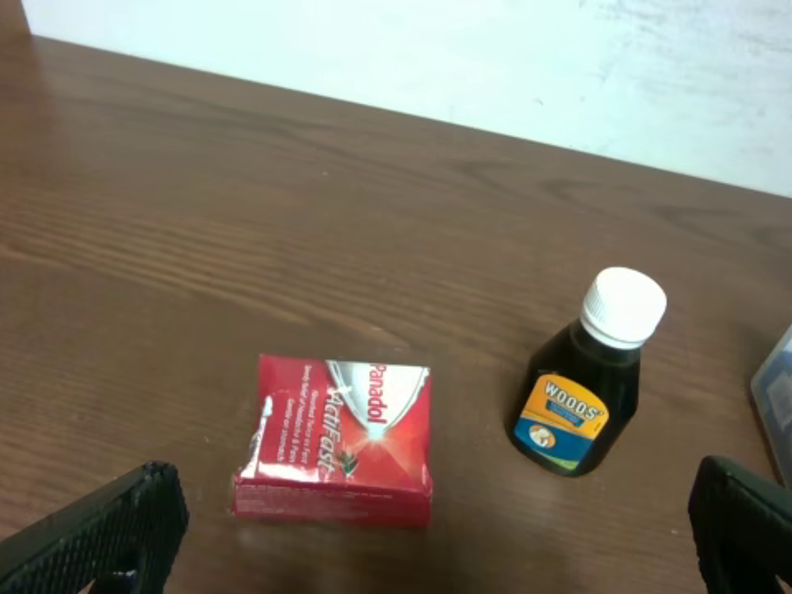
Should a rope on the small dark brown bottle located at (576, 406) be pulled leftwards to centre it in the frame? yes
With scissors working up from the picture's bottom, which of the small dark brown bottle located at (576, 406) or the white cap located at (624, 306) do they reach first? the small dark brown bottle
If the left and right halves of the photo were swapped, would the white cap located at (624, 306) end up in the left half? yes
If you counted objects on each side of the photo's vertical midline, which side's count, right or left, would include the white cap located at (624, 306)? right
